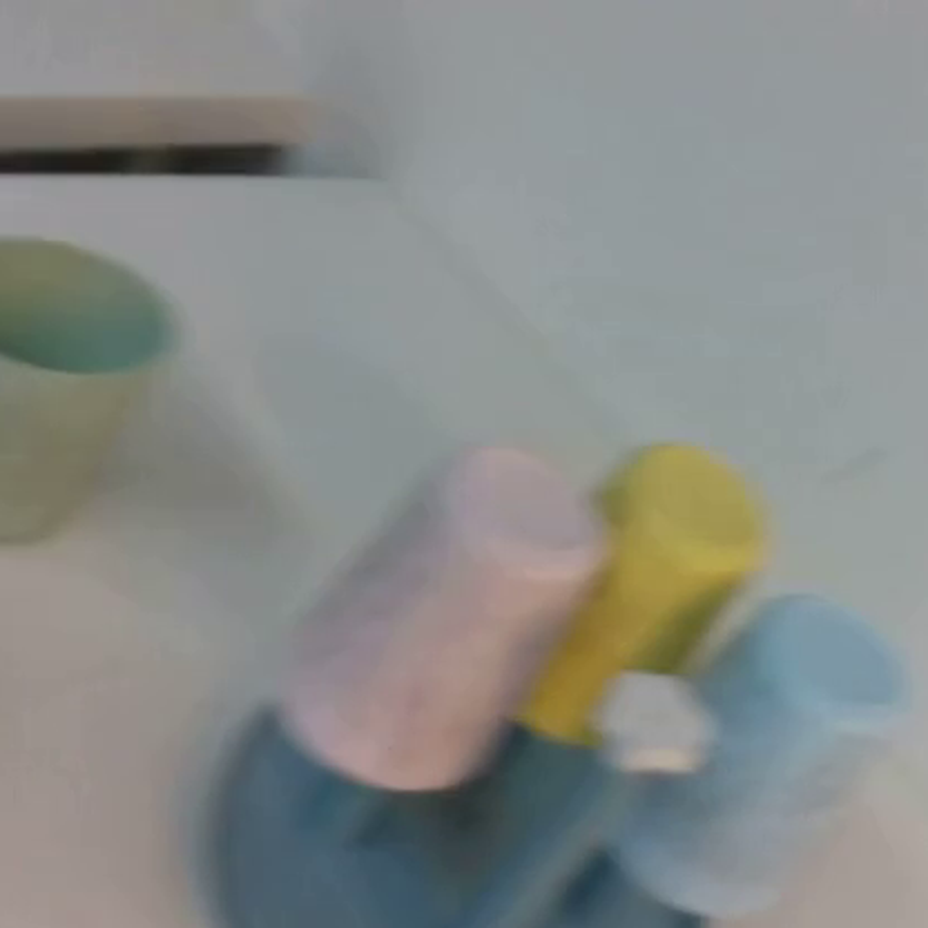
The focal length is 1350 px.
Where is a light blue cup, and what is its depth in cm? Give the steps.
Pixel: (804, 692)
Opposite edges: (669, 903), (850, 613)
Size in pixels = √((850 - 669)² + (903 - 613)²) = 342 px
True size ≈ 11.3 cm
Distance from the camera = focal length · true size / size in pixels = 1350 · 11.3 / 342 = 44.6 cm
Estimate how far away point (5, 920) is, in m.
0.385
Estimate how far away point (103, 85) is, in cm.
69.5
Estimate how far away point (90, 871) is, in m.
0.409
